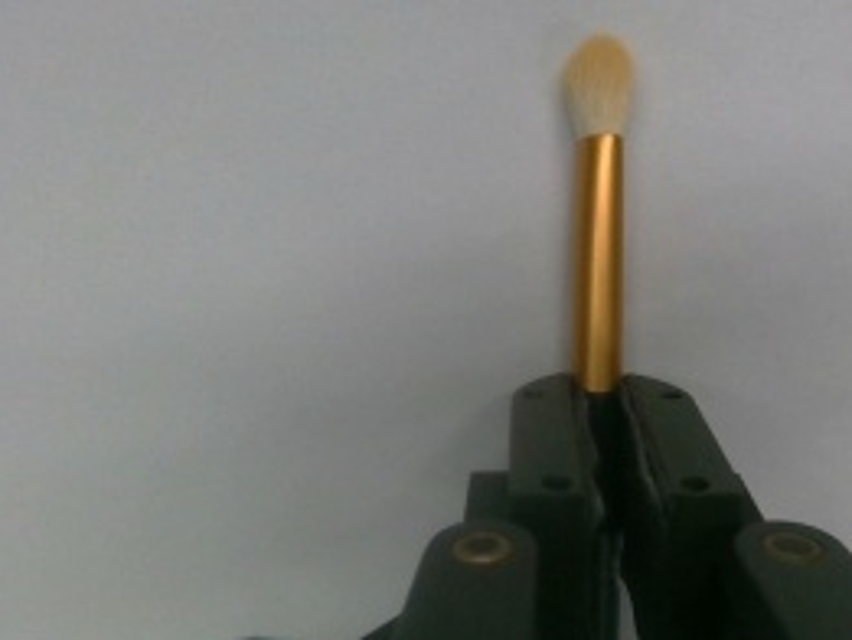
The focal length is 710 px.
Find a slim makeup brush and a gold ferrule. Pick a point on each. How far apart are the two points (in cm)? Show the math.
Slim makeup brush: at (599, 76), depth ≈ 9.9 cm
Gold ferrule: at (599, 148), depth ≈ 10.0 cm
Difference in the image plane ≈ 1.0 cm
Depth difference = 10.0 - 9.9 = 0.1 cm
Straight-line distance = √(difference in the image plane² + depth difference²) = √(1.0² + 0.1²) = 1.0 cm
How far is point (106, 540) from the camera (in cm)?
10.6
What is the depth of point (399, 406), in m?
0.106
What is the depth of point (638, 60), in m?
0.101
